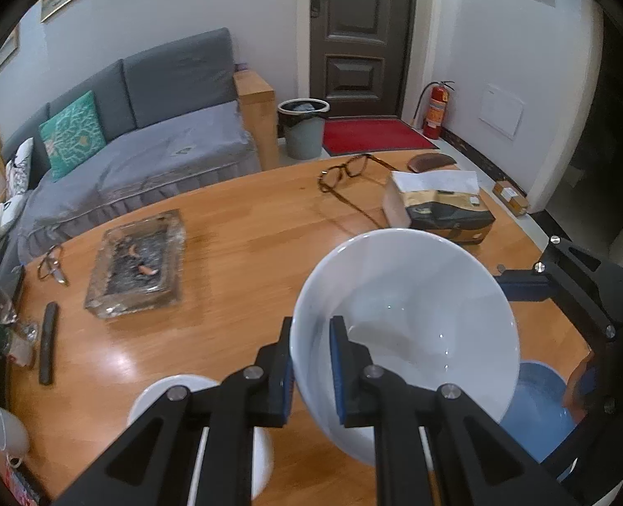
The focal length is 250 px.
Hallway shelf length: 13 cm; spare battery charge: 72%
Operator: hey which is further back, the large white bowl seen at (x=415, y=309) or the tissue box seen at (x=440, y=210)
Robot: the tissue box
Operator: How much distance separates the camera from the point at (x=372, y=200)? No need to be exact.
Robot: 417 mm
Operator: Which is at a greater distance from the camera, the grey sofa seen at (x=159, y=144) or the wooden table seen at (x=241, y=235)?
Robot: the grey sofa
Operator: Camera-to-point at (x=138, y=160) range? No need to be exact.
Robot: 795 mm
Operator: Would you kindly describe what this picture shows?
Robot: A black gripper holds a white bowl over a table scattered with household items, in a room with a sofa and a dark door.
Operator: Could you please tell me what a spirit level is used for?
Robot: A spirit level is used to check whether a surface is perfectly horizontal or vertical.
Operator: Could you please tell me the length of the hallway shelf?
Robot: The hallway shelf is 13 cm long.
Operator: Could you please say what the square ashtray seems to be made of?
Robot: It seems to be made of clear glass.
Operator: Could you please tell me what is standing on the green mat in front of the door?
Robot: The mat is red, with nothing standing on it.
